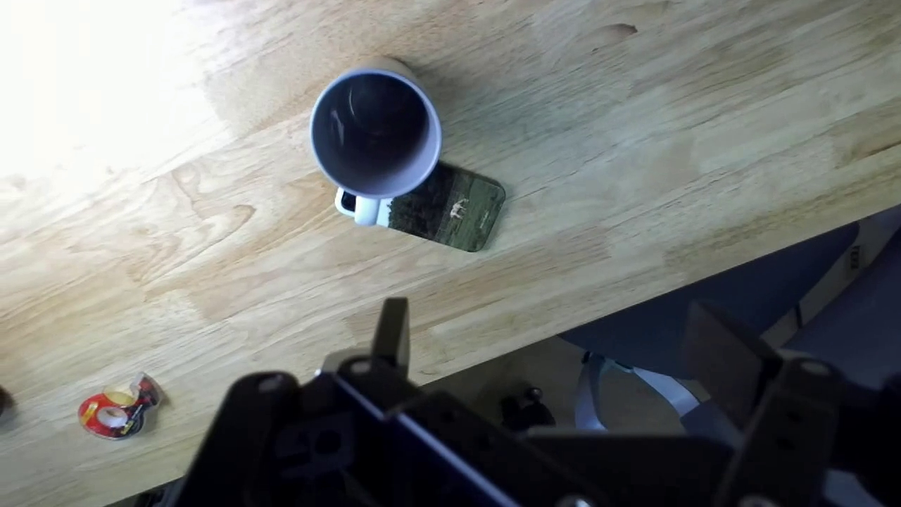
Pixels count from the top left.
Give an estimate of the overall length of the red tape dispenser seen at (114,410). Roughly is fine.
About 9 cm.
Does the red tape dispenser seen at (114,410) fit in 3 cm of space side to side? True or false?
False.
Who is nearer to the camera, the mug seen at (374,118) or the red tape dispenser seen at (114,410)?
The mug.
